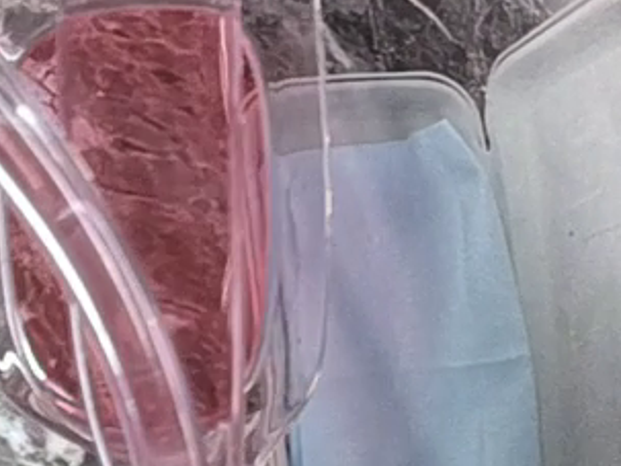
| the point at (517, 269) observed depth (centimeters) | 17.8 |
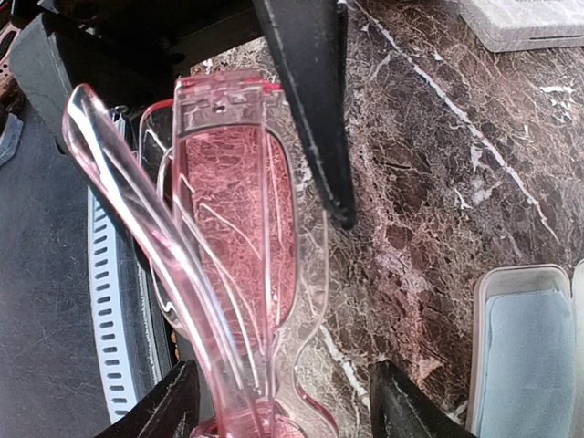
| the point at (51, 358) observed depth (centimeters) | 23.3 |
